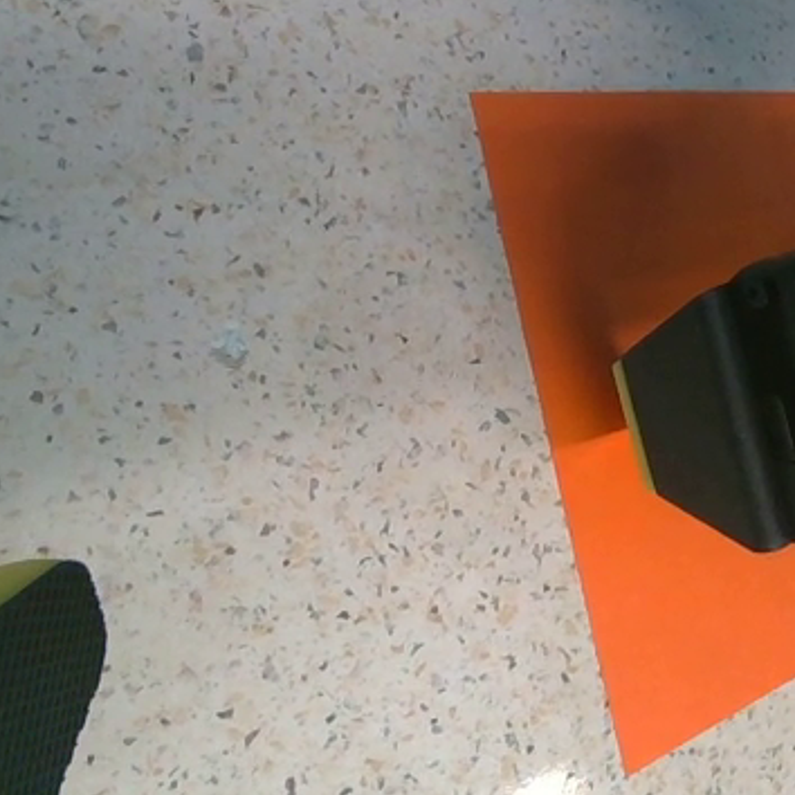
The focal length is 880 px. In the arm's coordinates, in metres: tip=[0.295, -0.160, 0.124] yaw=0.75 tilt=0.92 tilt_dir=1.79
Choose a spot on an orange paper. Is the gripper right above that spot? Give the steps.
Orange paper: pixel (634, 198)
Spot straight below the gripper: (220, 572)
Gap right in the image ≈ 0.117 m
Gap up in the image ≈ 0.110 m
Image right, in the arm's axes = (cos(yaw), sin(yaw)) = (cos(0.75), sin(0.75)) = (0.732, 0.682)
Image up, in the arm's axes = (-sin(yaw), cos(yaw)) = (-0.682, 0.732)
Move = gap right × image right + gap up × image up = 0.117 × (0.732, 0.682) + 0.110 × (-0.682, 0.732) = (0.011, 0.160) m
Target = tip + move = (0.295, -0.160) + (0.011, 0.160) = (0.306, 0.000) m
Distance to move = √(0.011² + 0.160²) = 0.160 m
Lined up (within 0.02 m)? 0.160 ≥ 0.02, so no
